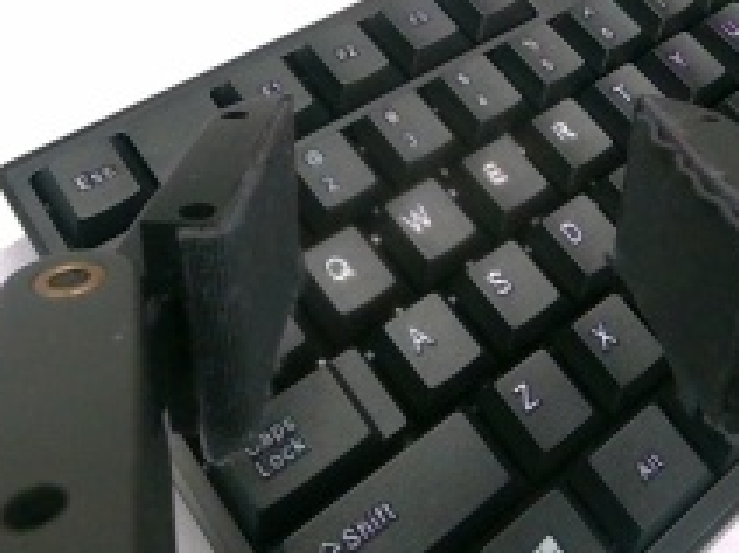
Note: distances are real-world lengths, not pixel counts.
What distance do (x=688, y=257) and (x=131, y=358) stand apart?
0.205 feet

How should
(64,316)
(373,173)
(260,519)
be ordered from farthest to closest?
(373,173) → (260,519) → (64,316)

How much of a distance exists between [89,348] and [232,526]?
61 mm

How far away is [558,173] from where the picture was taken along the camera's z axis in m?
0.152

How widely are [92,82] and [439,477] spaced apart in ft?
0.381

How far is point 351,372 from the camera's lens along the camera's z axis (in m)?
0.130

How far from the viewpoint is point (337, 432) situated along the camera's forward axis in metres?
0.125

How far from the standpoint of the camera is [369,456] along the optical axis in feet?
0.416

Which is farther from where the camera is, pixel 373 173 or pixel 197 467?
pixel 373 173

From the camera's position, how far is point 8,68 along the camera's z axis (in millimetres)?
172

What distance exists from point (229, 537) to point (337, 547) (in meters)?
0.017

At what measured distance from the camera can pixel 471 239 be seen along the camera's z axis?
141 millimetres

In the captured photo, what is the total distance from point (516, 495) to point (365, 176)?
0.206ft

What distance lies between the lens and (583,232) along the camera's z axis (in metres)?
0.144

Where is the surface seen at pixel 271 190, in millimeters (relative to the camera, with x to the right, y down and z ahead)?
(-12, -10, 92)

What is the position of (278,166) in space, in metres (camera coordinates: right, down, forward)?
(-0.011, -0.014, 0.096)

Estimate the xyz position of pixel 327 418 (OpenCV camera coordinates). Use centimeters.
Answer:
(-0.7, 2.3, 12.6)

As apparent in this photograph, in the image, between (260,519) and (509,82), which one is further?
(509,82)

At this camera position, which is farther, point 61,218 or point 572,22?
point 572,22

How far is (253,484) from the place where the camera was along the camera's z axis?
12.0 centimetres

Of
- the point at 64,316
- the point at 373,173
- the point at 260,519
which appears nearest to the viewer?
the point at 64,316

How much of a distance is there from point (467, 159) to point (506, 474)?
0.197 ft

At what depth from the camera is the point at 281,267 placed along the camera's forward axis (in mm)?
99
